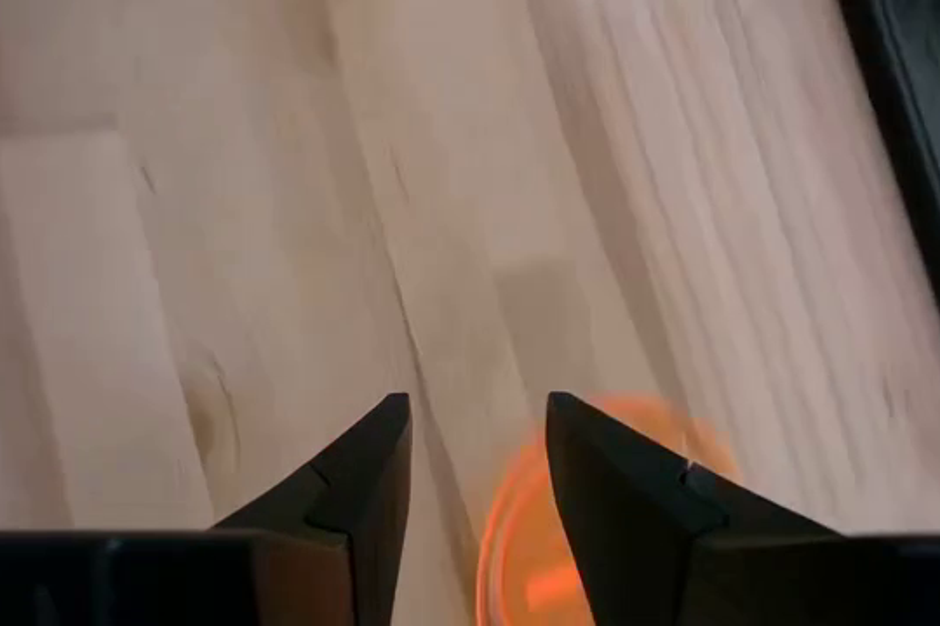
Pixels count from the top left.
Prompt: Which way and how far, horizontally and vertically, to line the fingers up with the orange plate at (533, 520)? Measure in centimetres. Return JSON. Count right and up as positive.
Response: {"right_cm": 3.4, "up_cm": -11.9}

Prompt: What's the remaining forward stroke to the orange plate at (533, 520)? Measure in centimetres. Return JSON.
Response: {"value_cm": 10.9}

